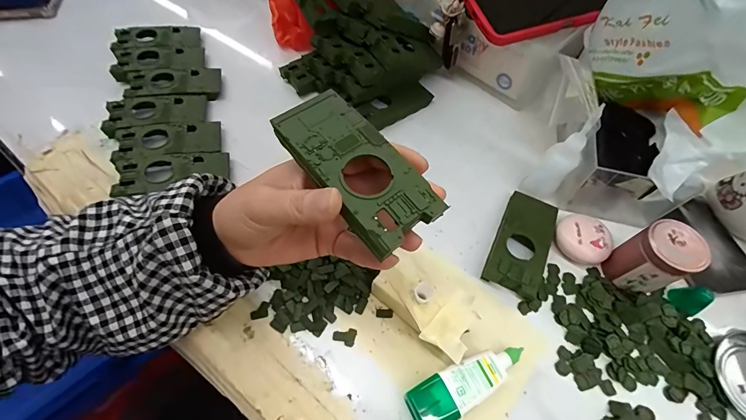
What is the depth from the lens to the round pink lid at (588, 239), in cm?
32.6
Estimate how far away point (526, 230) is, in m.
0.32
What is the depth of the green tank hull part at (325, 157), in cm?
19.5
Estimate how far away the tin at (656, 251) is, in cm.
29.4
